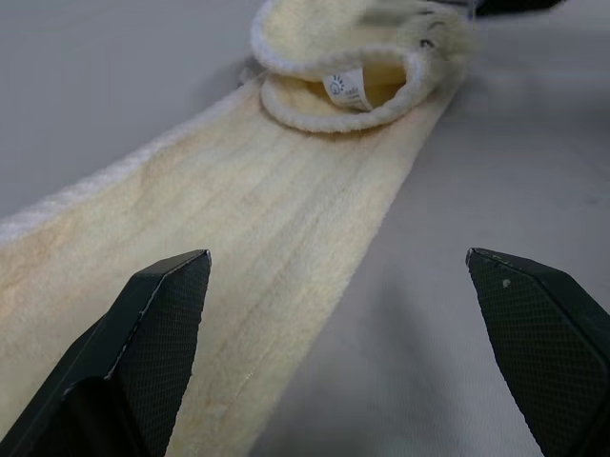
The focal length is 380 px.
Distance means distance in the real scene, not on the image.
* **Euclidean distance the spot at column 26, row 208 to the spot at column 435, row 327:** 179 millimeters
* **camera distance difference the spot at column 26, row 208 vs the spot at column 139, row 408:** 104 millimeters
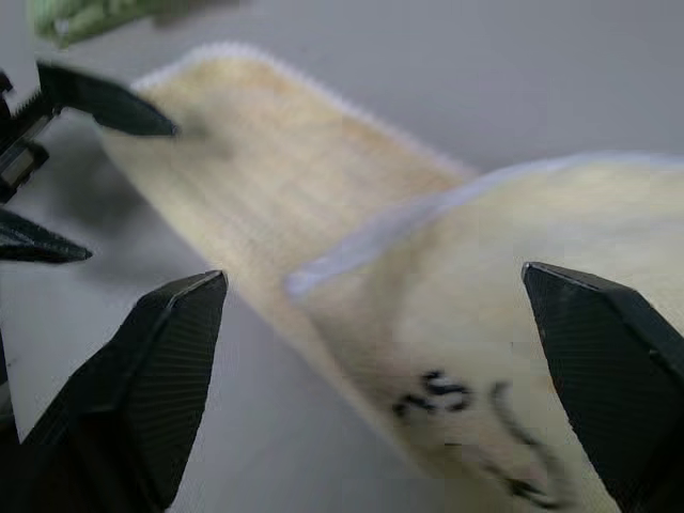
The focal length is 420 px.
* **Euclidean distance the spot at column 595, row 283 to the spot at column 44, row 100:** 251 millimeters
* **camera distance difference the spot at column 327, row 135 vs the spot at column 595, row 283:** 157 millimeters
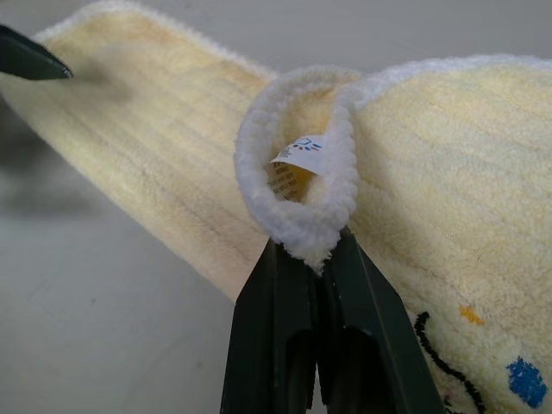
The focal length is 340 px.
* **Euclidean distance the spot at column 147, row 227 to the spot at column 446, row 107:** 135 millimeters
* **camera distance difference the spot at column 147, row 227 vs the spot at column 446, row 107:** 47 millimeters
